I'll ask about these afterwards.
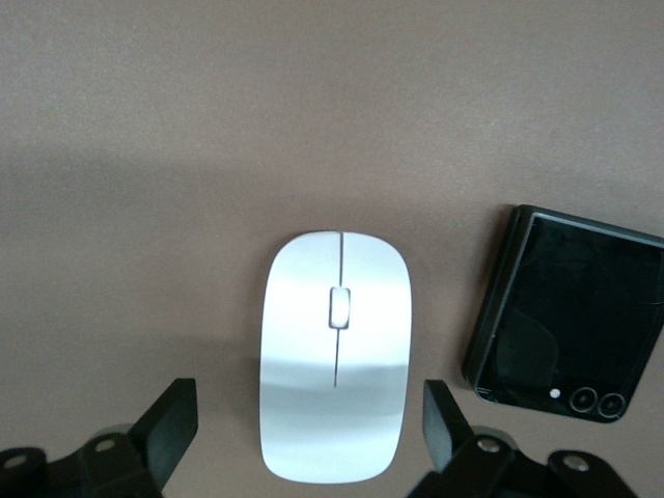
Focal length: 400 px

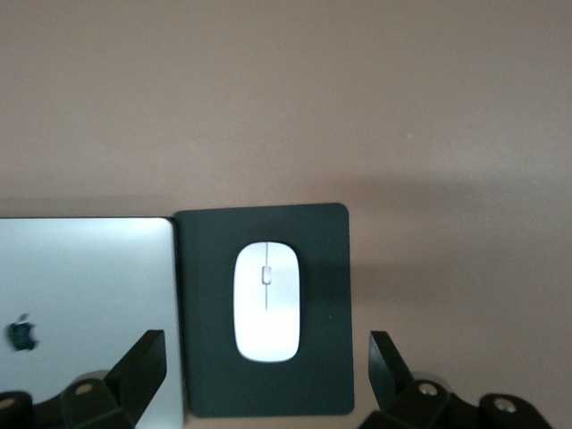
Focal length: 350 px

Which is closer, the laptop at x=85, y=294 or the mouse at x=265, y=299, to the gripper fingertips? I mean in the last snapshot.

mouse

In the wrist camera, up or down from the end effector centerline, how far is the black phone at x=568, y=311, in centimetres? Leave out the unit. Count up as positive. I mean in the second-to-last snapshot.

3.8

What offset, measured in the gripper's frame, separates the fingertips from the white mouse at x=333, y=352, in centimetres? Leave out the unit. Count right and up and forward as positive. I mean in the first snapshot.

1.0, 2.7, -1.4

